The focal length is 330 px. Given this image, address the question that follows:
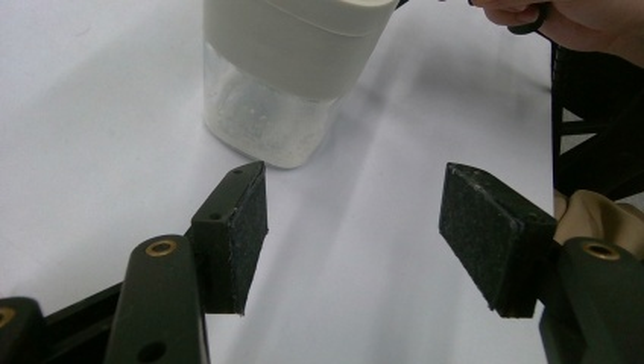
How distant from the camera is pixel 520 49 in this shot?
35.1cm

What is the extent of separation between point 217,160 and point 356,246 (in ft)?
0.309

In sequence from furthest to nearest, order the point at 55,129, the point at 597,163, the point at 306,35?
the point at 597,163
the point at 55,129
the point at 306,35

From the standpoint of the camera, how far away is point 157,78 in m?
0.204

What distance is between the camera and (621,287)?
0.183 feet

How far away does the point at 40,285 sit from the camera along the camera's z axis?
0.139 metres

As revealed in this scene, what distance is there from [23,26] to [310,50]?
18.9 centimetres

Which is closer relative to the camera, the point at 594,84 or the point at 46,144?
the point at 46,144

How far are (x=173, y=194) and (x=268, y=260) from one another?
0.061 m

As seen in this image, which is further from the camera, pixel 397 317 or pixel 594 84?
pixel 594 84

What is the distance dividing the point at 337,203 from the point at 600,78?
1.340 meters

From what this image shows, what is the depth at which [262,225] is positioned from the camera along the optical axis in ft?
0.316

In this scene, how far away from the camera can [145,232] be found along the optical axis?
16.1 centimetres

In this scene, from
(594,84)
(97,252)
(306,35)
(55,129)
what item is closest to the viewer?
(306,35)

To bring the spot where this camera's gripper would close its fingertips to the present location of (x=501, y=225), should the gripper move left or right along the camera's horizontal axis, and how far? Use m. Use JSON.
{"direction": "right", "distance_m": 0.030}

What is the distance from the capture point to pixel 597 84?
3.659 feet

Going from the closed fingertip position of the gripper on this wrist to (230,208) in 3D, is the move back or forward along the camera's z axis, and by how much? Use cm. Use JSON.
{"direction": "back", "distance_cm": 3.6}

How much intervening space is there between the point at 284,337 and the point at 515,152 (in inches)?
9.25

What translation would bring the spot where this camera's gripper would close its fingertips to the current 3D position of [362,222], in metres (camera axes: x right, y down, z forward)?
(0.014, 0.018, 0.086)

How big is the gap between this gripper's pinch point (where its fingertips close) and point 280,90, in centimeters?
6.6

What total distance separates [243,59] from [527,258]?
123 mm

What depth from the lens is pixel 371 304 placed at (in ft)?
0.581

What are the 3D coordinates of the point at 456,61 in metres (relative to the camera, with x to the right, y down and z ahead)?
(0.126, -0.112, 0.304)

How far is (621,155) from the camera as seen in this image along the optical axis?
1.314ft

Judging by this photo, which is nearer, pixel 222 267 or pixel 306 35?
pixel 222 267

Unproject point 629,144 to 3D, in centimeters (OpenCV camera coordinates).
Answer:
(37.0, -4.4, 39.1)

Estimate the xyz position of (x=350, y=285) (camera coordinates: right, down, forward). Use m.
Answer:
(0.016, 0.057, 0.178)
